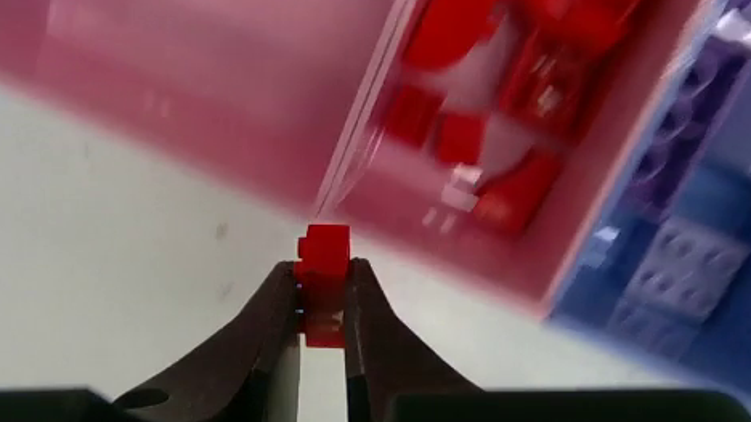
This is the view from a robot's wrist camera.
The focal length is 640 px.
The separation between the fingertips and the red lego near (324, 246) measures 11 mm.
